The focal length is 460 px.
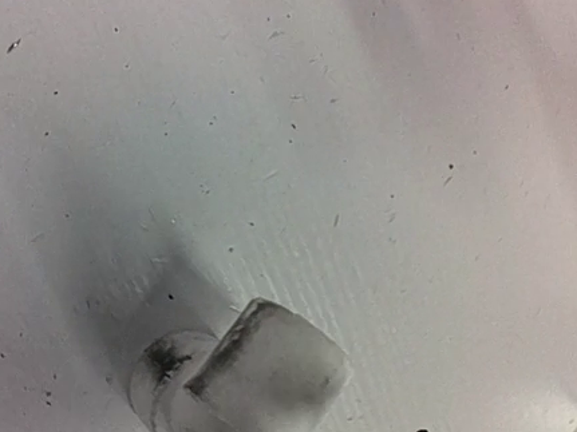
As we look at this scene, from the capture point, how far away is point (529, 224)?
0.25m

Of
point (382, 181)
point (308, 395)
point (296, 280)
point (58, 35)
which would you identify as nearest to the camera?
point (308, 395)

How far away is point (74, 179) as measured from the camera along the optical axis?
0.13 metres

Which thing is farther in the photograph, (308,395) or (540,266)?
(540,266)

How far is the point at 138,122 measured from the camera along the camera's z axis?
0.14 m

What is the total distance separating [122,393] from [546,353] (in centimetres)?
26.2

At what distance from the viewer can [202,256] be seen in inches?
5.81

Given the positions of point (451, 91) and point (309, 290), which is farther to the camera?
point (451, 91)

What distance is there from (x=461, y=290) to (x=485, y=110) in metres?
0.10

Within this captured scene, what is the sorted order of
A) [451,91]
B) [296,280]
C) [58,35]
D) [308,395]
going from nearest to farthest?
[308,395]
[58,35]
[296,280]
[451,91]

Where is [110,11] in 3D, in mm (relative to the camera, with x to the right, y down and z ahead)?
(-59, -70, 135)

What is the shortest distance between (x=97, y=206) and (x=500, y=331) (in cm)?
21.3

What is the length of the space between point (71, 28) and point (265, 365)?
0.391 ft

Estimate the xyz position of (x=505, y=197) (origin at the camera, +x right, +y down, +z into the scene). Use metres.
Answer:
(0.122, -0.011, 0.237)

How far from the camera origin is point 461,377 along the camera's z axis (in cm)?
21.2

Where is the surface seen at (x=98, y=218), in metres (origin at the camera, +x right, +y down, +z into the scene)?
(-0.058, 0.001, 0.131)

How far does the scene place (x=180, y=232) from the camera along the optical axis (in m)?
0.14

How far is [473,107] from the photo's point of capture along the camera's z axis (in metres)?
0.23

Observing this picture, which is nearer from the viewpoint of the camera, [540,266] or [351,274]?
[351,274]

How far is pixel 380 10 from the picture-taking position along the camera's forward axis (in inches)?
7.76

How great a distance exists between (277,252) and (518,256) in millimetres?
160

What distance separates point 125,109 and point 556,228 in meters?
0.27

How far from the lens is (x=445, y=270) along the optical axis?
207 mm
